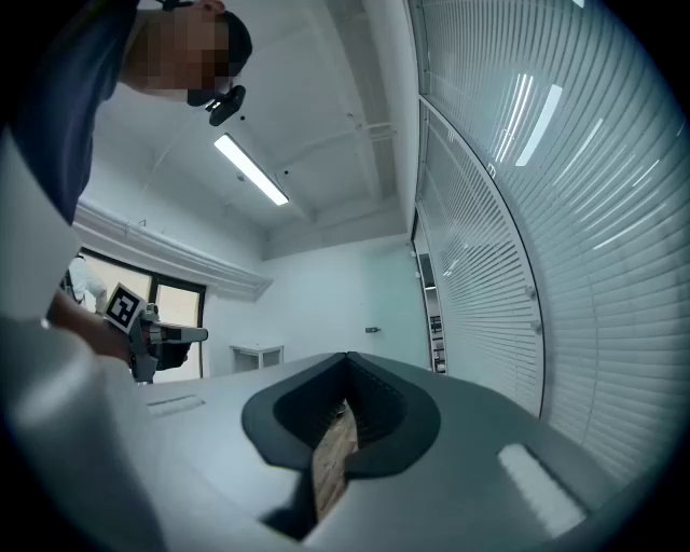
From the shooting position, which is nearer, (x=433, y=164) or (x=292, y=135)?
(x=433, y=164)

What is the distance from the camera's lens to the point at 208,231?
224.9 cm

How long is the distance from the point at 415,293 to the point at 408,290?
121 mm

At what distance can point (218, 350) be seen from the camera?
226.2 cm

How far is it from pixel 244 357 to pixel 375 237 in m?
3.376

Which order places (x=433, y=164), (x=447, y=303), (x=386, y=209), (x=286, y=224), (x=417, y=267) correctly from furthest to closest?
1. (x=286, y=224)
2. (x=386, y=209)
3. (x=417, y=267)
4. (x=447, y=303)
5. (x=433, y=164)

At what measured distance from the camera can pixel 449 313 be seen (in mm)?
1192

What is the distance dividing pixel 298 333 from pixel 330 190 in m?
2.646

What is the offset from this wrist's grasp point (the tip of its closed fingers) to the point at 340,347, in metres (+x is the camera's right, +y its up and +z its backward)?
(-0.090, -1.128, -2.338)

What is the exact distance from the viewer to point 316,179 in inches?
98.22

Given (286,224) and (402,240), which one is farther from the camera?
(286,224)

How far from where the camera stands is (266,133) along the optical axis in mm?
1576

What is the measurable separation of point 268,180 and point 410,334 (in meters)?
2.790

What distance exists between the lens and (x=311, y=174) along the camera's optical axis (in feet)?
7.777

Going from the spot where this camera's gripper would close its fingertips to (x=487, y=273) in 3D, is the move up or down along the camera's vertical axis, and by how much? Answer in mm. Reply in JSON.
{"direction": "up", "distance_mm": 53}

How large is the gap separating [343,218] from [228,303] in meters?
2.742

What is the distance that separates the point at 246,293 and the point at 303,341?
158.8cm

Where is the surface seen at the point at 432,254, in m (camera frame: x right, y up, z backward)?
(0.830, 0.176, -1.449)

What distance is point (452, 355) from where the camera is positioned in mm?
1112

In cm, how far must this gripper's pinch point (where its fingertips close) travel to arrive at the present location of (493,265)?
82.2

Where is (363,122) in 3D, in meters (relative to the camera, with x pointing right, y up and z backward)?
(0.189, 1.627, -1.376)

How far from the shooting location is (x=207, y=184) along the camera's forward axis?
205.0 centimetres

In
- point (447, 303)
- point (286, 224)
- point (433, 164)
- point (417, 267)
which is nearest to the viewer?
point (433, 164)

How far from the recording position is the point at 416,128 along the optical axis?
90.5cm

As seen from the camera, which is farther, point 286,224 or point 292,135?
point 286,224

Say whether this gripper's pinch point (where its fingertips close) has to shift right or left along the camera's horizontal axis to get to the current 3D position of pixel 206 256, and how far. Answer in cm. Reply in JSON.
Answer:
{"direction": "left", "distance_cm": 211.0}

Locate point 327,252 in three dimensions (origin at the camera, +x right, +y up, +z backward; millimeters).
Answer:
(-346, 372, -2923)
